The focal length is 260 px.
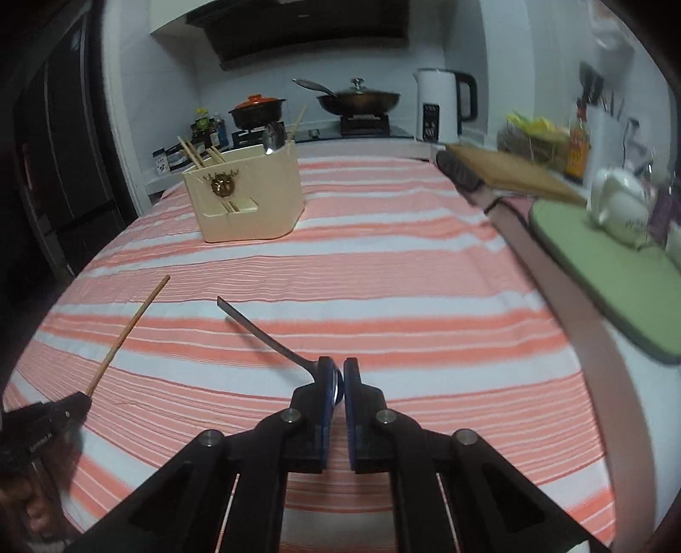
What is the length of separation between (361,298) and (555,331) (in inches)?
7.97

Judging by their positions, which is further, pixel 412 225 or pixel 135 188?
pixel 135 188

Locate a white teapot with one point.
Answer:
(617, 204)

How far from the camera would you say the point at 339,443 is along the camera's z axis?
15.6 centimetres

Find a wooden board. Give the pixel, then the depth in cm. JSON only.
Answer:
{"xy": [511, 170], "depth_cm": 36.2}

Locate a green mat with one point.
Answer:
(605,272)

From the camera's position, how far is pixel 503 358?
7.27 inches

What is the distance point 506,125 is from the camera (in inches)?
22.70

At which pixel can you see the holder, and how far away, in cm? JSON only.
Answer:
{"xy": [251, 195], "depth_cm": 33.1}

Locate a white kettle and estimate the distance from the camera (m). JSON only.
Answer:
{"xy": [439, 106], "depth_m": 0.560}

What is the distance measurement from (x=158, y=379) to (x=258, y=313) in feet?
0.409

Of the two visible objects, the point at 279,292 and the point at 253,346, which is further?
the point at 279,292

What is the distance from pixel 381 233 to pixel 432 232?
73 mm

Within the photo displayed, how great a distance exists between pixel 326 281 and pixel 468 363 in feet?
0.553

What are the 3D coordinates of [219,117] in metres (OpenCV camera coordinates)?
(-0.613, -0.931, 1.048)

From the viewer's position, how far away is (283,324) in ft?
0.802

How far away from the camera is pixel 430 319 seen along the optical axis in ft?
0.756

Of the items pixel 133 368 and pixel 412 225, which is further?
pixel 412 225

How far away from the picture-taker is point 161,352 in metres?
0.225

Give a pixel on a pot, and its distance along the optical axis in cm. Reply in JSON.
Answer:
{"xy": [256, 108], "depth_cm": 79.4}

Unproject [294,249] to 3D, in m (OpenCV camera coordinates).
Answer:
(-0.056, -0.060, 0.342)

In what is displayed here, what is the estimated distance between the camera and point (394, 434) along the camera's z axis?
0.215 feet

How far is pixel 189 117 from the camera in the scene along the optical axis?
937 millimetres
